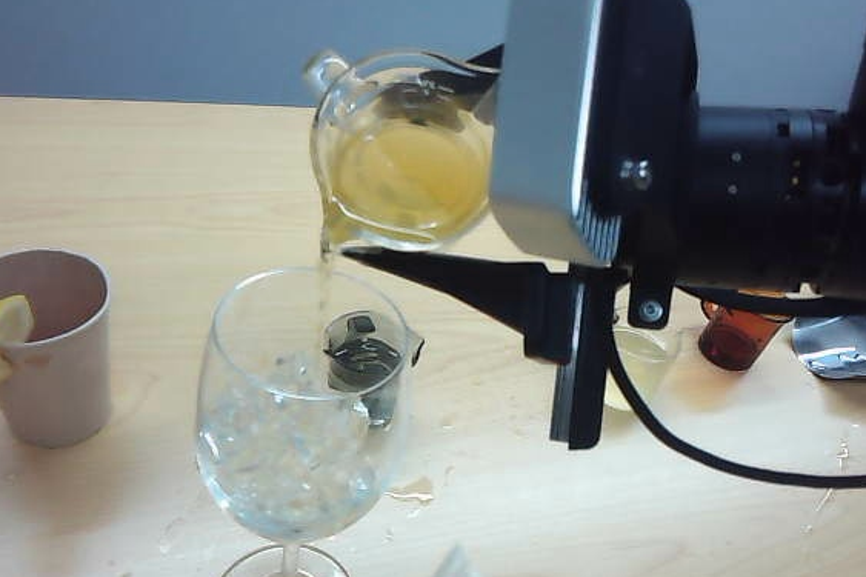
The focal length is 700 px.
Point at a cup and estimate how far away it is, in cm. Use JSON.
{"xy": [53, 400], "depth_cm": 37.3}
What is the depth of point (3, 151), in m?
0.588
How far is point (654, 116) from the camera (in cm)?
14.9
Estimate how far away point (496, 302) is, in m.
0.225
